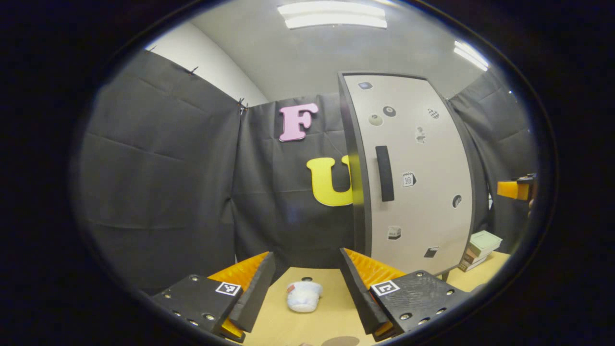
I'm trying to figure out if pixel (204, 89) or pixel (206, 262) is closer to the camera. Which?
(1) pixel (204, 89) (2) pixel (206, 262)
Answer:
2
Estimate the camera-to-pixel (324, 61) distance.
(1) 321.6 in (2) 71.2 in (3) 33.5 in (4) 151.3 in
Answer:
2
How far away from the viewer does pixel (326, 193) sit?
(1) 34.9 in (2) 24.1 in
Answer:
1
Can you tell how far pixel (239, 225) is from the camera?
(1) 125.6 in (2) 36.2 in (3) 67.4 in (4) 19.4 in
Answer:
2
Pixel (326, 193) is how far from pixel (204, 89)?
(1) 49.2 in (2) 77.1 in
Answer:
1
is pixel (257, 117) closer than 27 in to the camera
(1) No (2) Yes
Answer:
1
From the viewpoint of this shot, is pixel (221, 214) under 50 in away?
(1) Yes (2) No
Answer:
1
